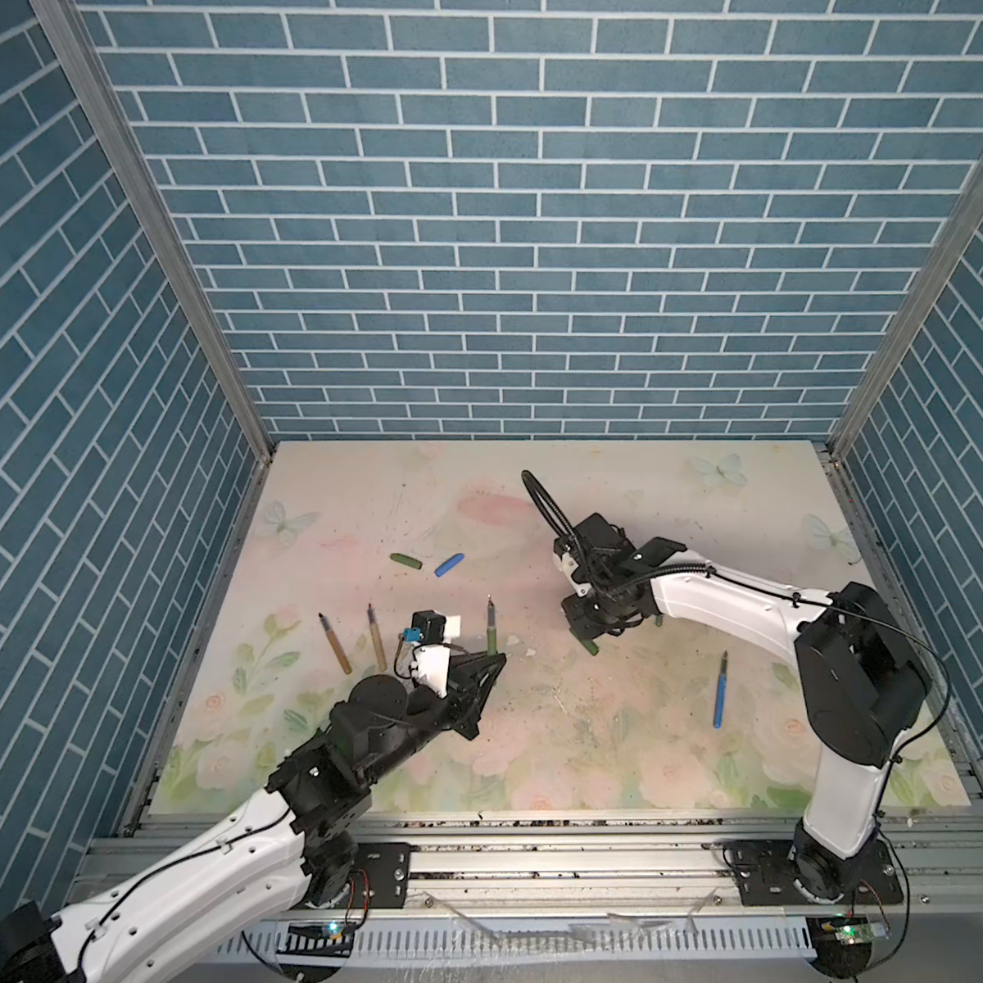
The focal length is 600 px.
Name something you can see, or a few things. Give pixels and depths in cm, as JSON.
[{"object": "white perforated cable tray", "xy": [369, 944], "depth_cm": 71.2}, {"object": "blue pen cap", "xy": [452, 562], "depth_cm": 105.4}]
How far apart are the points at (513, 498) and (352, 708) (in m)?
0.635
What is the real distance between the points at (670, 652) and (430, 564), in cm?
42.8
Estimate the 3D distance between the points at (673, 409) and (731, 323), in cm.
20.4
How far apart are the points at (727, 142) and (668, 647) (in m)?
0.736
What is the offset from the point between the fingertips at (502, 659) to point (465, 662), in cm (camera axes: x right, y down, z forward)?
-4.3, -0.5, -3.2
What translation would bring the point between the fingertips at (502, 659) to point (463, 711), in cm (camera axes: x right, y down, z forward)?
-3.9, 3.1, -9.9
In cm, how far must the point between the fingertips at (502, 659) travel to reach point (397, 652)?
15.8
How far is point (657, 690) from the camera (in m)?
0.913
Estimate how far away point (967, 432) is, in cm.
91.7
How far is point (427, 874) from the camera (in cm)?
76.1
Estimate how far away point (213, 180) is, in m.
0.865
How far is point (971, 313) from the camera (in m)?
0.910
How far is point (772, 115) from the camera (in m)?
0.805
